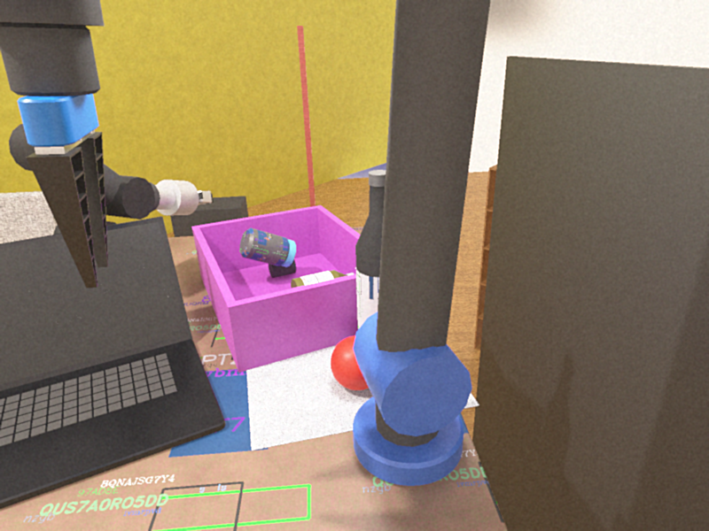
**Question:** The laptop at (74, 369) is how far from the camera?
Options: 78.0 centimeters | 132.5 centimeters | 45.9 centimeters | 27.0 centimeters
**Answer:** 78.0 centimeters

**Question:** How far does point (29, 206) lie from the point of view of this shot?
Options: 1031.5 centimeters | 334.4 centimeters | 190.4 centimeters | 587.3 centimeters
**Answer:** 190.4 centimeters

**Question:** Work out how far the jar at (267, 248) is from the laptop at (74, 369).
Options: 86.9 centimeters | 39.8 centimeters
**Answer:** 39.8 centimeters

**Question:** camera distance: point (611, 208) less than the jar at (267, 248)?
Options: No | Yes
**Answer:** Yes

**Question:** Please identify which of point (51, 187) and point (42, 508) is nearest the camera.
Options: point (42, 508) | point (51, 187)
**Answer:** point (51, 187)

**Question:** What's the distance to point (284, 273) from the camera position?
Options: 55.6 centimeters | 28.7 centimeters | 107.5 centimeters
**Answer:** 107.5 centimeters

**Question:** In this picture, how far from the camera is point (465, 173)?
Options: 73.3 centimeters | 182.5 centimeters | 46.4 centimeters | 115.6 centimeters
**Answer:** 46.4 centimeters

**Question:** How far away from the viewer does point (57, 68) sit?
Options: 7.8 centimeters | 16.4 centimeters | 34.5 centimeters | 3.7 centimeters
**Answer:** 34.5 centimeters

